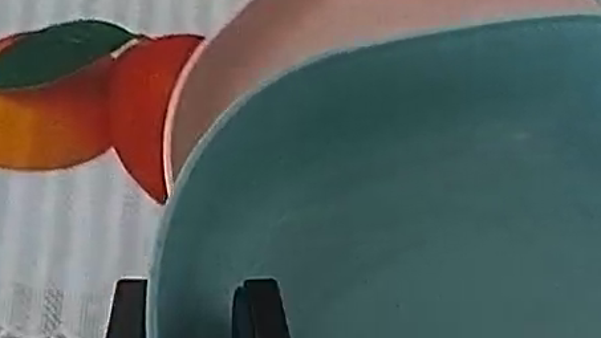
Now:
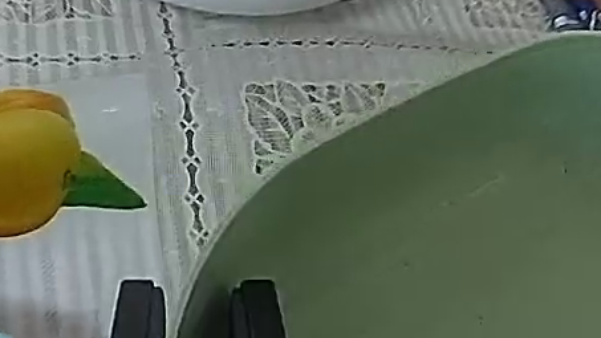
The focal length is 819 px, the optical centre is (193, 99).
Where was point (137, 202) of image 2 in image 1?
out of view
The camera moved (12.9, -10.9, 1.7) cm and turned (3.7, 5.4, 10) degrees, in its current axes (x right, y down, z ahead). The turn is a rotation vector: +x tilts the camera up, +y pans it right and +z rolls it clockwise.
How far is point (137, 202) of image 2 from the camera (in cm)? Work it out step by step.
Match in image 1: out of view, so can't triangulate
Depth by eye ≈ 28.4 cm
